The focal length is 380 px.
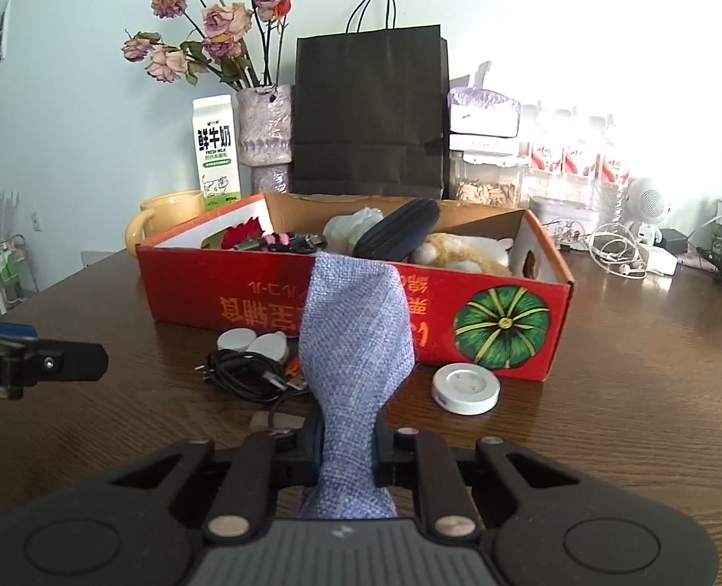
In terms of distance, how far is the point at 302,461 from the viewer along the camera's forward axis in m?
0.09

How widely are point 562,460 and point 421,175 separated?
489 millimetres

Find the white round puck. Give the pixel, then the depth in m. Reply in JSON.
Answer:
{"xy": [465, 388], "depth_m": 0.218}

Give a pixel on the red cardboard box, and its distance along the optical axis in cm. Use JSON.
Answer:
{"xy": [497, 306], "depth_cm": 21.9}

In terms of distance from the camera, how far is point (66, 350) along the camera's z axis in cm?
13.1

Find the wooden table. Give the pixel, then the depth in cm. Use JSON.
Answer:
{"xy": [627, 414], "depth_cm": 19.8}

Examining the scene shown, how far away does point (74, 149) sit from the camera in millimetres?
962

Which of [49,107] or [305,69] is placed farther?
[49,107]

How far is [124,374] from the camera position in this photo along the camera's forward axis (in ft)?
0.78

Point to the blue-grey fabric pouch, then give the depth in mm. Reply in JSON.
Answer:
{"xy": [351, 342], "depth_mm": 141}

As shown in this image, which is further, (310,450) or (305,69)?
(305,69)

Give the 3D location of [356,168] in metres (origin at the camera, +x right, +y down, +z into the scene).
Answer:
(-0.006, -0.205, 0.613)

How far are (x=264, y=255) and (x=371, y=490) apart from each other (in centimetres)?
18.4

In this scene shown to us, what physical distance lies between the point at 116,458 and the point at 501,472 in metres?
0.20

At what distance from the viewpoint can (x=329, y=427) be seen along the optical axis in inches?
4.44

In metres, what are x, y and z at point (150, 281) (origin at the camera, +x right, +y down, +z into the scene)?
(-0.179, -0.012, 0.294)

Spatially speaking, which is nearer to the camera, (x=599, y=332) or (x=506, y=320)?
(x=506, y=320)

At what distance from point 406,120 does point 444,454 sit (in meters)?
0.57

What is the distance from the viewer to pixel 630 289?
38.9cm

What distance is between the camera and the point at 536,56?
1.734ft

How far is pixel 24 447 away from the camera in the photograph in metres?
0.16
